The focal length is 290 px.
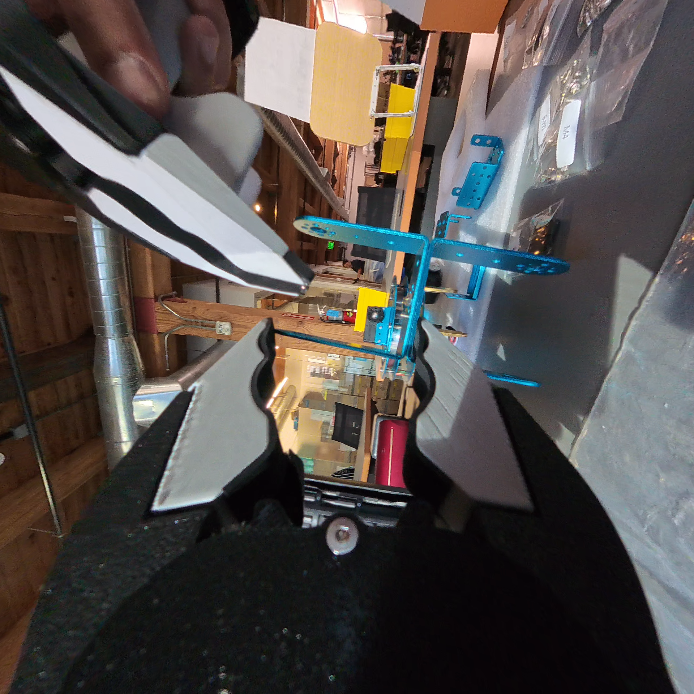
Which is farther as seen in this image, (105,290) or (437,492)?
(105,290)

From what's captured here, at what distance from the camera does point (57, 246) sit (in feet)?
8.040

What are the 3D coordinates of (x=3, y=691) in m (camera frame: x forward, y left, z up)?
(2.158, 2.546, -2.554)

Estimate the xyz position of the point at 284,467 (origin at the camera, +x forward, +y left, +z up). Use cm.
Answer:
(8.1, 1.8, -3.4)

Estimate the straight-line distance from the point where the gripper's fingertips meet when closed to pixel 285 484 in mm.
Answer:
83

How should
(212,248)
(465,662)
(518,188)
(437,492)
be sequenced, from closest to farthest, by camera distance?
(465,662), (437,492), (212,248), (518,188)

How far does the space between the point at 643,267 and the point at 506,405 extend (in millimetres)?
93

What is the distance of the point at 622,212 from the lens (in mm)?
129

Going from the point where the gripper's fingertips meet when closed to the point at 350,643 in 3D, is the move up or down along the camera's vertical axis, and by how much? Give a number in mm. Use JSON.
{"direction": "down", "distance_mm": 55}

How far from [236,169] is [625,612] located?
0.155 metres

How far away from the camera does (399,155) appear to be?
132.4 cm

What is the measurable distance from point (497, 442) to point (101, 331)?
306.5 cm

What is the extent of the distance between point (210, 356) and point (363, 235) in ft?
12.292

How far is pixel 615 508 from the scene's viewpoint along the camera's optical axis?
11.5cm

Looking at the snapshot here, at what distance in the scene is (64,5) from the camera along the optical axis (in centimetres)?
9.1

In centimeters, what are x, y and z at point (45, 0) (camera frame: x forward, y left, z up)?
(10.3, 10.7, 12.3)

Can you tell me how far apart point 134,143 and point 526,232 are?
219mm

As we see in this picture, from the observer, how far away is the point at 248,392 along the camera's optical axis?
0.088 metres

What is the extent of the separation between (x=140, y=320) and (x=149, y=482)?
330.1cm

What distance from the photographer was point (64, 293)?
2557 mm

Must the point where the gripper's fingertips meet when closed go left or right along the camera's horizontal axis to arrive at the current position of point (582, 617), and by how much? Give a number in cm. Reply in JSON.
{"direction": "right", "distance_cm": 3.6}

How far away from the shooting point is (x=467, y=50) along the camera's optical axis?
2.977 m

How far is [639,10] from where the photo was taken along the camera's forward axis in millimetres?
133

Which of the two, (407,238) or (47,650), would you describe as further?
(407,238)

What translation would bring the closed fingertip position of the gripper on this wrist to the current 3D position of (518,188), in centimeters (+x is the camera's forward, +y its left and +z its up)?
(7.5, -13.4, 11.0)

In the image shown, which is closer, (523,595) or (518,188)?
(523,595)

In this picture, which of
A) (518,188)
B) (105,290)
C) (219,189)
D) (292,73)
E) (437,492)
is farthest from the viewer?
(105,290)
